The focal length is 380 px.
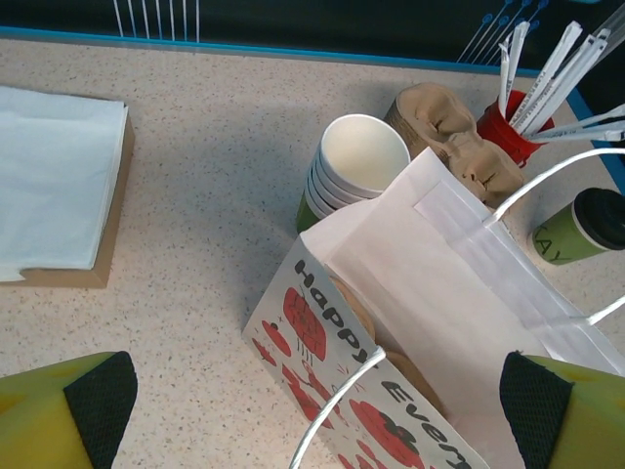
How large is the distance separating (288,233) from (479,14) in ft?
1.773

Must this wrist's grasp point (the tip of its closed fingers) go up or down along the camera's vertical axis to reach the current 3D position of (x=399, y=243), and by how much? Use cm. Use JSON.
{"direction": "up", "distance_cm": 2.6}

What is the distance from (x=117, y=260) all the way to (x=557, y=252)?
0.578 m

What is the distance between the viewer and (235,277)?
44.5 cm

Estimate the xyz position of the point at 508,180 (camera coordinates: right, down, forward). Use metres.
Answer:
(0.263, -0.072, 0.507)

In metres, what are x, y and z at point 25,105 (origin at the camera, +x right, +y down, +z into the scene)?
(-0.307, -0.138, 0.403)

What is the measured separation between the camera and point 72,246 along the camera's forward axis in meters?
0.357

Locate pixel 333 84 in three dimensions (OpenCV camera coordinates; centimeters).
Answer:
(3.5, -24.7, 62.6)

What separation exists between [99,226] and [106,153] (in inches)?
3.37

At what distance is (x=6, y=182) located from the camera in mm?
366

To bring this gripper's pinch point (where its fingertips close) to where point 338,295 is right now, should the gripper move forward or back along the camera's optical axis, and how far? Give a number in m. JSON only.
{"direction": "forward", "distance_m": 0.089}

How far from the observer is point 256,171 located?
51.5 cm

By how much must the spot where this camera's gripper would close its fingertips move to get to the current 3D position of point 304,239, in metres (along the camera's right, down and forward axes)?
(-0.005, -0.031, 0.097)

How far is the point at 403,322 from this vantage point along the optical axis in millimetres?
374

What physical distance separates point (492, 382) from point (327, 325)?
0.638ft

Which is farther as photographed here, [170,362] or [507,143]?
[507,143]

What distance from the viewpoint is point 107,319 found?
0.392 m

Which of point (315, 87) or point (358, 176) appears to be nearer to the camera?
point (358, 176)

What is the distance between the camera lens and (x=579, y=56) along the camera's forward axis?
507 millimetres

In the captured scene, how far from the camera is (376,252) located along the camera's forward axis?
0.340 m

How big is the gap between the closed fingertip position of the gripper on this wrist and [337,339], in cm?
12.0

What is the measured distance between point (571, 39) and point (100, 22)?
25.99 inches

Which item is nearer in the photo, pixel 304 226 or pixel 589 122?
pixel 304 226

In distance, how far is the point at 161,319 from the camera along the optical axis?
404 mm

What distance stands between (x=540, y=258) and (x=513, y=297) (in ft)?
1.253

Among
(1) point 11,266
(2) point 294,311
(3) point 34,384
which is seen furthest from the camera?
(1) point 11,266

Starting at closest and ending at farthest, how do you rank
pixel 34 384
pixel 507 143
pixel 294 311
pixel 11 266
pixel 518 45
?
pixel 34 384
pixel 294 311
pixel 11 266
pixel 518 45
pixel 507 143
